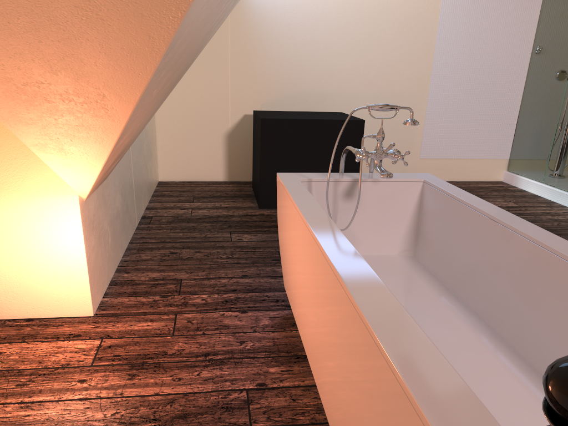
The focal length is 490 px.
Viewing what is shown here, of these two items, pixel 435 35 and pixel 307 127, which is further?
pixel 435 35

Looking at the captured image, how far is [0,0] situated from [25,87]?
33 cm

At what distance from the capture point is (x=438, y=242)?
2.24 metres

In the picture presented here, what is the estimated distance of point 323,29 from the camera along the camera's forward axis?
4.88m

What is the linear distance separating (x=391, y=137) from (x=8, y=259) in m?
4.11

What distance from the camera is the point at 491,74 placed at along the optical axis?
17.2 feet

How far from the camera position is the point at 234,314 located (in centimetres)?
241

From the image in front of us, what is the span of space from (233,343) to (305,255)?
682mm

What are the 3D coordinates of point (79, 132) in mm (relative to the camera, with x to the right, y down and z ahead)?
(-604, -297, 1454)

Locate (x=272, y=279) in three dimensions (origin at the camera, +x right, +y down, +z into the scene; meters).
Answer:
(-0.07, 0.27, 2.83)

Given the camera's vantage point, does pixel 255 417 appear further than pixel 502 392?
Yes

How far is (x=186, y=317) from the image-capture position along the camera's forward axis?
2.37 m

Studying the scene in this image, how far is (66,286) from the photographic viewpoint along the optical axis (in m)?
2.28

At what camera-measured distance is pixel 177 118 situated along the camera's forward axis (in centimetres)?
496

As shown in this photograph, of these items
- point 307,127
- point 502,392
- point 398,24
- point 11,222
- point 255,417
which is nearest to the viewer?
point 502,392

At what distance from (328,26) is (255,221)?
229cm

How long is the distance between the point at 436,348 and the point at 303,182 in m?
1.50

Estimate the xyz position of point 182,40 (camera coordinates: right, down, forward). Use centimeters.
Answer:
(-25, -47, 119)

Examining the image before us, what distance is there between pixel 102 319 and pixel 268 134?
2217mm

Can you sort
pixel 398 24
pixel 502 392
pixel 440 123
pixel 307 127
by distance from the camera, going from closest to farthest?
pixel 502 392 < pixel 307 127 < pixel 398 24 < pixel 440 123

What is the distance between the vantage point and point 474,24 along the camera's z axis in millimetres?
5044

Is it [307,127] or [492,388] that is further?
[307,127]

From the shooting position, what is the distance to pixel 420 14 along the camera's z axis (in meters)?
4.95
